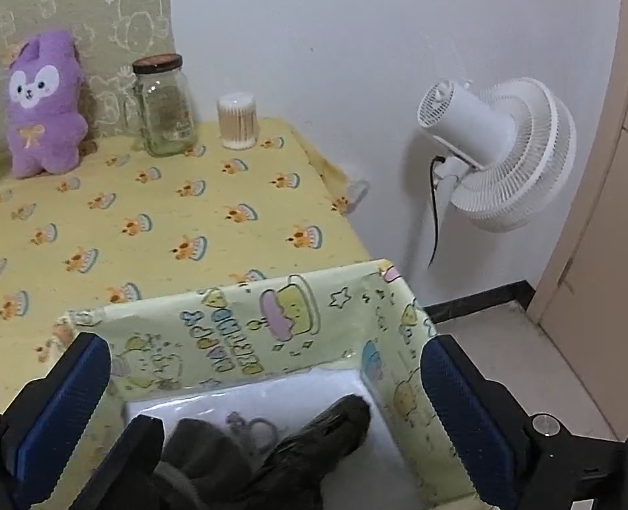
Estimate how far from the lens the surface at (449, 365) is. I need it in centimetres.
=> It's about 10.1 cm away.
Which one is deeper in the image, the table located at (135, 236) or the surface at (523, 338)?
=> That would be the surface at (523, 338).
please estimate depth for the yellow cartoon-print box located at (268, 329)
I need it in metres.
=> Roughly 0.235 m.
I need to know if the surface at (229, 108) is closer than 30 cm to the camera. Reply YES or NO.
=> NO
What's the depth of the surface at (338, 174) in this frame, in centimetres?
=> Around 76.6 cm.
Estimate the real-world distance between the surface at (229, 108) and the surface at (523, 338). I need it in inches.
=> Straight line: 47.2 in.
